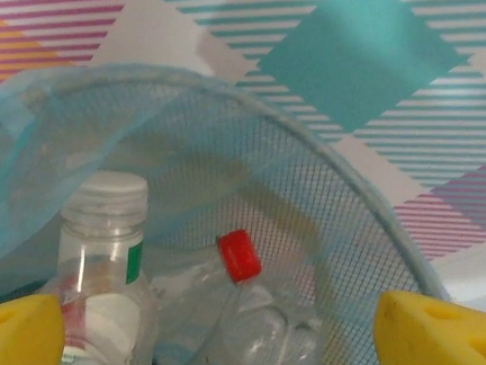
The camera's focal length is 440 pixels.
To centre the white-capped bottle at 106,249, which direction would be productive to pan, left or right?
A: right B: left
B
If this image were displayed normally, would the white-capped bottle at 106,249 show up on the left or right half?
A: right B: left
B
